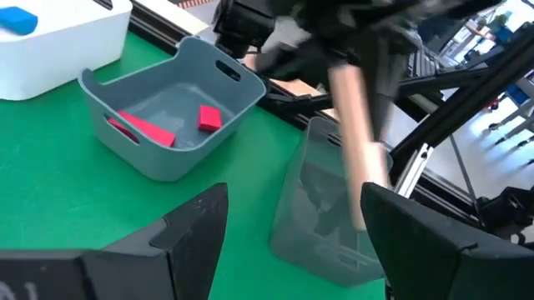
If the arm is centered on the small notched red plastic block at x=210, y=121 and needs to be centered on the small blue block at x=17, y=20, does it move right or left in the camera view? left
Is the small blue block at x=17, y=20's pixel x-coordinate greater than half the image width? no
